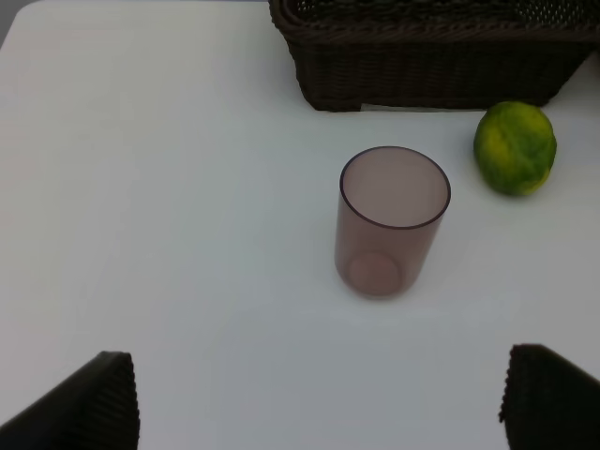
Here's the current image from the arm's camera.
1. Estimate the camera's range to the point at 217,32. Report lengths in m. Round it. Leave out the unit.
0.61
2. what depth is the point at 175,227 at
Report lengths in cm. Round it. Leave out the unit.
44
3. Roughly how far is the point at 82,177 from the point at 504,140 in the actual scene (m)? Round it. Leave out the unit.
0.34
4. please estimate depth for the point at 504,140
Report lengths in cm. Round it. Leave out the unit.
44
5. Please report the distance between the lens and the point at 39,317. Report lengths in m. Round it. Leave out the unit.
0.39
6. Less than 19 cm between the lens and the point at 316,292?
no
